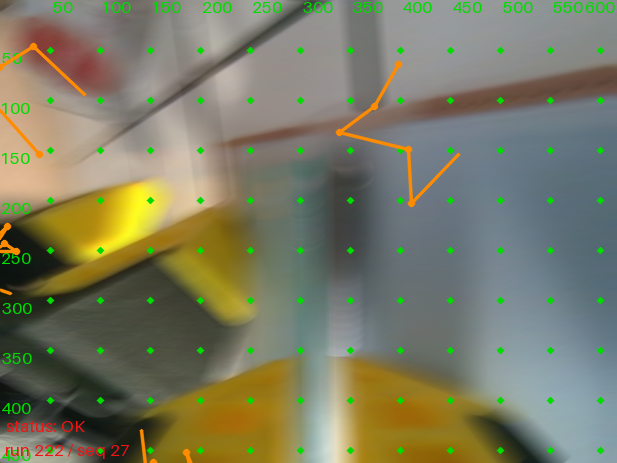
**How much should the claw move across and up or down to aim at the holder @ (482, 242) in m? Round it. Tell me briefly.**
Jog 0.03 m right and 0.04 m up.

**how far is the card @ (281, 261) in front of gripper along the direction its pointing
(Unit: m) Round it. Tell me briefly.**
Around 0.03 m to go.

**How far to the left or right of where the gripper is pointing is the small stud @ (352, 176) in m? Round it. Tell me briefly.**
Roughly 0.01 m right.

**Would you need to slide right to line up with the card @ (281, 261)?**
nope

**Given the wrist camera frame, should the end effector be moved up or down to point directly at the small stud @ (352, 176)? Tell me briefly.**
The gripper should go up.

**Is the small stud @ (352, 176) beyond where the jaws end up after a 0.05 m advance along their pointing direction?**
nope

